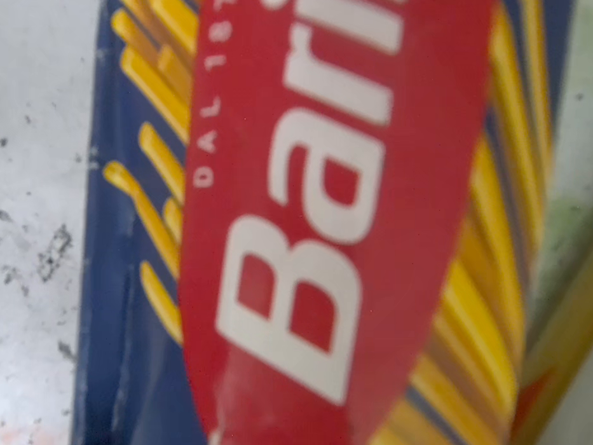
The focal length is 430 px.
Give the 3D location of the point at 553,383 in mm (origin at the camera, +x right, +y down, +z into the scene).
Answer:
(47, 29, 89)

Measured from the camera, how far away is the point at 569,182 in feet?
0.350

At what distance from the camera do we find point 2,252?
8.8 cm

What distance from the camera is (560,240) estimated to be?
0.106m

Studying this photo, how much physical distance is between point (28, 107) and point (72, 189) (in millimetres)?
20

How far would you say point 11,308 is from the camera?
3.47 inches

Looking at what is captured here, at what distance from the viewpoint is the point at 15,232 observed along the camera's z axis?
89 mm

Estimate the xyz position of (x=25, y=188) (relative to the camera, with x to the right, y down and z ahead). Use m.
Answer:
(-0.062, -0.007, 0.089)

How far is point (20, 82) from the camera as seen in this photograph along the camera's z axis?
0.089 m

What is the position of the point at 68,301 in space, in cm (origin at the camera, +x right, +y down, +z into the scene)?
(-5.3, 1.7, 9.0)

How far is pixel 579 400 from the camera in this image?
8.5cm

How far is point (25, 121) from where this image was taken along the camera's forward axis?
8.9cm

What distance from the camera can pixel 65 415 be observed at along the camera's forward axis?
3.53 inches
